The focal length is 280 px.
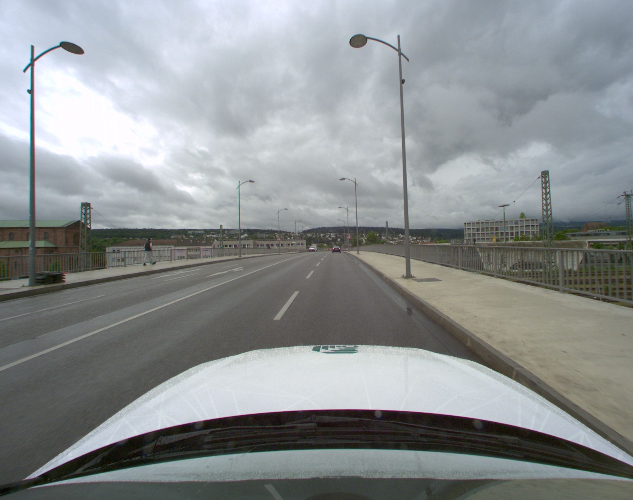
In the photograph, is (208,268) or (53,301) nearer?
(53,301)

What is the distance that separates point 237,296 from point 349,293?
3272 mm

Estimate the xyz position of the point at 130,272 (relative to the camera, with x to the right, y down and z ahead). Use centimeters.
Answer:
(-964, 112, 1528)

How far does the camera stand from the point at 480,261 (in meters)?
9.34

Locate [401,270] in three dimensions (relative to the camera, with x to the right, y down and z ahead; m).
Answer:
(3.83, 0.89, 12.41)

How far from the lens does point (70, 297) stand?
941cm

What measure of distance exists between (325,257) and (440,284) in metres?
17.4

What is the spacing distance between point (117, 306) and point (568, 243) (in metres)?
97.4

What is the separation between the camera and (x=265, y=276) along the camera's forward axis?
12.6m

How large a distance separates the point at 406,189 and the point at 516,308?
5.53m

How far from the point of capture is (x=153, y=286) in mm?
10749

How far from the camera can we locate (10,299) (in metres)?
9.44

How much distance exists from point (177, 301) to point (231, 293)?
1547mm

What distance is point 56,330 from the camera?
569cm

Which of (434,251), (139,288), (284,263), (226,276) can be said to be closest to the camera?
(139,288)

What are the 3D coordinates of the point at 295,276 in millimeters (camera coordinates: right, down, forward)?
(-868, 1122, 12427)

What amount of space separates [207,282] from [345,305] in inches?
254

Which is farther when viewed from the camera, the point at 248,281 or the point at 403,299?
the point at 248,281

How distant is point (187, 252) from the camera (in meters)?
25.7

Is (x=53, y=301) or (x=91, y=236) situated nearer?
(x=53, y=301)

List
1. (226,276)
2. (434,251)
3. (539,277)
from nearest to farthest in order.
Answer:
(539,277) < (226,276) < (434,251)

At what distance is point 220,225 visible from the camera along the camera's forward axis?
237 ft

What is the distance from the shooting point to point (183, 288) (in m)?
10.2
